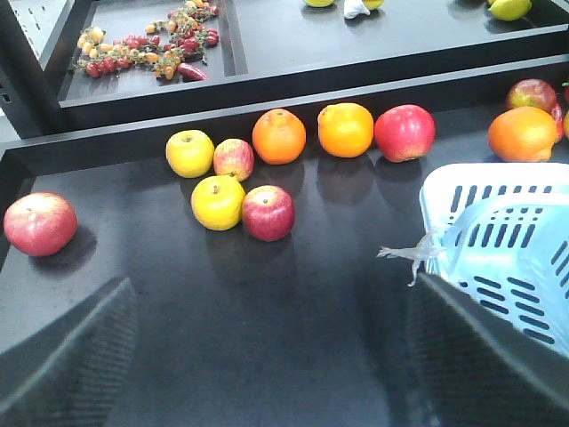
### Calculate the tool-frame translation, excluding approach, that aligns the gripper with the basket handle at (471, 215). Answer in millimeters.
Right 173 millimeters, then down 85 millimeters

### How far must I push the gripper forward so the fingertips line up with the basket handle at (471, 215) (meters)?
0.241 meters

